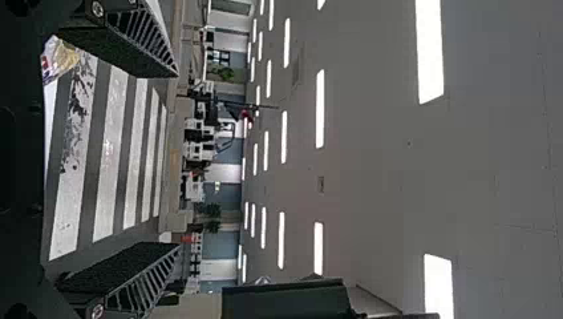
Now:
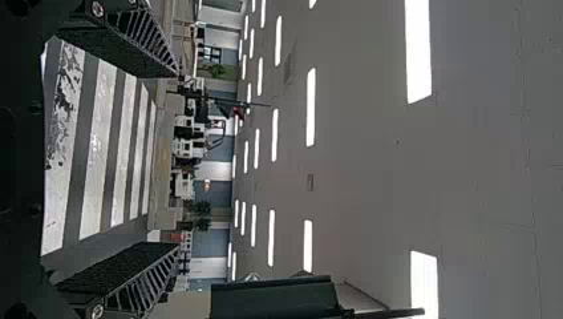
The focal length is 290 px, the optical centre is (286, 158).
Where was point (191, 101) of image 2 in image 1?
[201, 104]
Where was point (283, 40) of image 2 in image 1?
[292, 42]
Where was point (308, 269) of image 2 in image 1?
[319, 272]
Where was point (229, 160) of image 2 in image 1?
[238, 162]
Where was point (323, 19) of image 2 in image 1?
[331, 19]
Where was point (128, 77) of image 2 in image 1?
[139, 82]
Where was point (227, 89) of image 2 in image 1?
[236, 92]
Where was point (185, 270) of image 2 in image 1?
[195, 272]
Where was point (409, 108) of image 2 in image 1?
[421, 108]
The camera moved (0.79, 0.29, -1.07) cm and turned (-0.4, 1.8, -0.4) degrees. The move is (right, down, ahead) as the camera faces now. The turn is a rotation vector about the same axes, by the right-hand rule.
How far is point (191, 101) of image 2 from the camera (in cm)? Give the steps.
Same point in image 1: (201, 104)
Lens distortion: small
Corrected for the turn = (201, 104) rotated by (0.4, -1.8, 0.4) degrees = (191, 101)
Parallax in x = 191 − 191 = 0 px, too small to triangulate
Estimated depth ≈ 898.2 cm
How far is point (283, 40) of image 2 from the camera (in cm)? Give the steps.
Same point in image 1: (292, 42)
Lens distortion: small
Corrected for the turn = (292, 42) rotated by (0.4, -1.8, 0.4) degrees = (284, 40)
Parallax in x = 284 − 283 = 1 px, too small to triangulate
Estimated depth ≈ 662.7 cm
